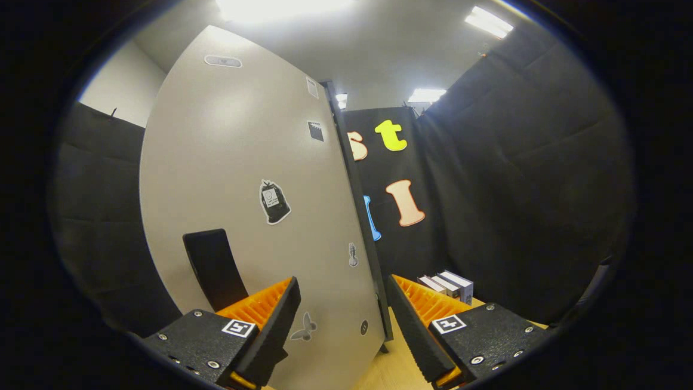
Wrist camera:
Estimate depth: the point at (501,234). Answer in cm. Format: JSON
Answer: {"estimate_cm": 70.2}
Is the point at (482,269) farther from the camera than the point at (446,200), or is it the other way around? Format: JSON
Answer: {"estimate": "point at (446,200)"}
the camera and the point at (379,239) less than 200cm apart? Format: JSON
Answer: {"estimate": true}
I want to know how far the point at (427,332) is from the camera. Answer in cm. Format: JSON
Answer: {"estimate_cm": 6.5}
For the log: distance between the point at (447,275) and the point at (446,200)? Answer in cm. Format: JSON
Answer: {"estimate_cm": 67.5}
Taking depth into account, what's the distance between the point at (482,269) and the point at (379,158)? Answer in cm. Format: JSON
Answer: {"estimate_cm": 101.8}
Check which of the point at (379,158) and the point at (447,275) is farther from the camera. Format: JSON
Answer: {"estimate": "point at (379,158)"}
Between the point at (427,332) and the point at (501,234), what's the distance? Answer in cm. Format: JSON
Answer: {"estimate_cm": 96.2}
